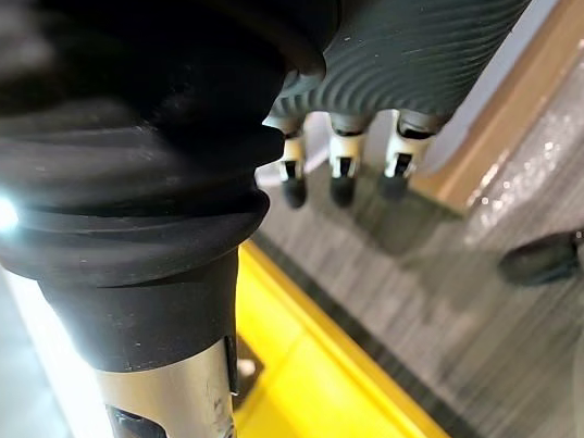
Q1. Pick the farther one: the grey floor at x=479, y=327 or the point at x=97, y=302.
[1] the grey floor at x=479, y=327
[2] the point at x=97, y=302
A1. 1

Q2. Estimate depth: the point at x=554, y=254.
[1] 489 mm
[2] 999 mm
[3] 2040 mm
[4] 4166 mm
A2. 1

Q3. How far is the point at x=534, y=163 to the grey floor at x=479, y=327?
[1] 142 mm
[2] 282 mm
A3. 2

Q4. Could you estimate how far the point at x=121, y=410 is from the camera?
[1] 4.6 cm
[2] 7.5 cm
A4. 2

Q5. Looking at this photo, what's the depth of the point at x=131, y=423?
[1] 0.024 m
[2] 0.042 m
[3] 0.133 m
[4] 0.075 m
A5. 4

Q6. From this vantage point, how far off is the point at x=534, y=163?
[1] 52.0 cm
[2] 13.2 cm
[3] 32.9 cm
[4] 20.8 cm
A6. 1

